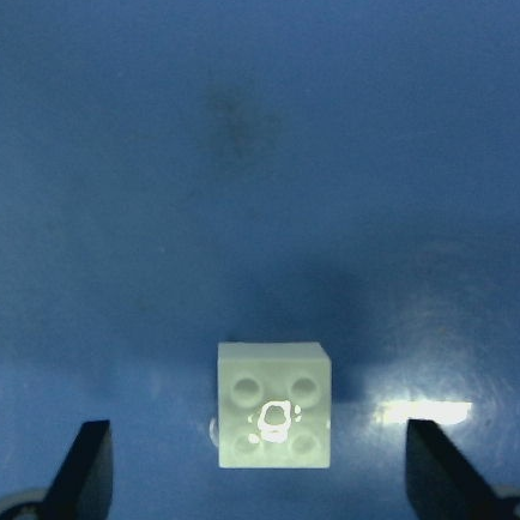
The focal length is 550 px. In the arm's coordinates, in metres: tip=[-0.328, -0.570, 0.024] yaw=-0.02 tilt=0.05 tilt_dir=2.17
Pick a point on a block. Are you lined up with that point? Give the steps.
Block: pixel (272, 382)
Going straight down, the gripper lands at: (260, 424)
Error right in the image: about 0.004 m
Error up in the image: about 0.013 m
Image right, in the arm's axes = (cos(yaw), sin(yaw)) = (cos(-0.02), sin(-0.02)) = (1.000, -0.020)
Image up, in the arm's axes = (-sin(yaw), cos(yaw)) = (0.020, 1.000)
Move = error right * image right + error up * image up = 0.004 * (1.000, -0.020) + 0.013 * (0.020, 1.000) = (0.004, 0.013) m
Goal = tip + move = (-0.328, -0.570) + (0.004, 0.013) = (-0.324, -0.557) m
Length of the move = sqrt(0.004^2 + 0.013^2) = 0.014 m
Lined up (within 0.02 m)? 0.014 < 0.02, so yes
